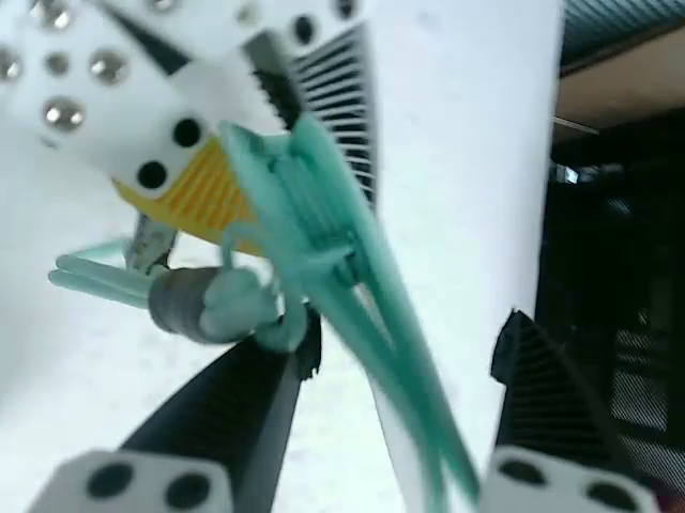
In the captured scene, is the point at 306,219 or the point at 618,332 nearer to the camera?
the point at 306,219

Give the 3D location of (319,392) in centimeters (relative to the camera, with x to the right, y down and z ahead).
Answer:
(-2.5, 10.3, 36.5)

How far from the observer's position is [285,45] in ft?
0.343

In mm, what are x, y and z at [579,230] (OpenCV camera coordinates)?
(313, -37, 670)

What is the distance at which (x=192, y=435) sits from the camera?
0.276 ft

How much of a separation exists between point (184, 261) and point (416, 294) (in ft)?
0.673

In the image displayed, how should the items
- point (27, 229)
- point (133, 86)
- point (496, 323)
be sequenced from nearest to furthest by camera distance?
point (133, 86) < point (27, 229) < point (496, 323)

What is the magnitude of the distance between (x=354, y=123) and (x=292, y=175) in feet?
0.100

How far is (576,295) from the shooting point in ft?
2.093

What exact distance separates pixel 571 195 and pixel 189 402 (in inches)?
28.84

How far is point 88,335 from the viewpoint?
0.269 metres

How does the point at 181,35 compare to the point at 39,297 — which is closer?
the point at 181,35

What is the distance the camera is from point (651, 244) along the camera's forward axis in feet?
1.865

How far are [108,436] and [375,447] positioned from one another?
206mm

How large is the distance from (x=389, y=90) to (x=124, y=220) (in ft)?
0.761

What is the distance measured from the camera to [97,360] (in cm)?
27.2

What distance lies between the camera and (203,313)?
10.4 centimetres

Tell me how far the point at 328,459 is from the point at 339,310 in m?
0.304

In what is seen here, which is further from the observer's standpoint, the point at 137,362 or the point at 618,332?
the point at 618,332

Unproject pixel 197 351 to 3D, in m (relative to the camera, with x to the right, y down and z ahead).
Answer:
(-0.099, 0.060, 0.308)

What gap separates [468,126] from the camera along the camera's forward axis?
458mm

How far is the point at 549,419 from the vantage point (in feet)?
0.293

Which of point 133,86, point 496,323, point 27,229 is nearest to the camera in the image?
point 133,86
